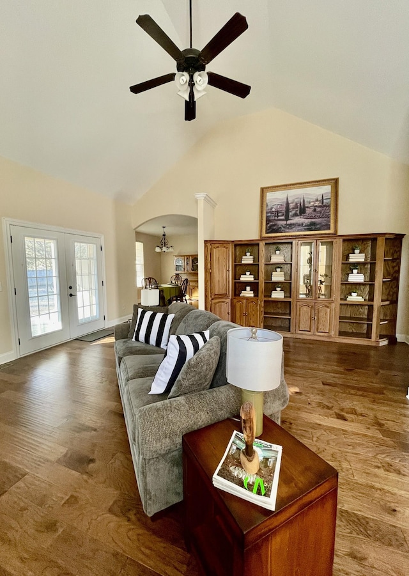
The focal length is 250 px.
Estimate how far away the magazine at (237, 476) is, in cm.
94.1
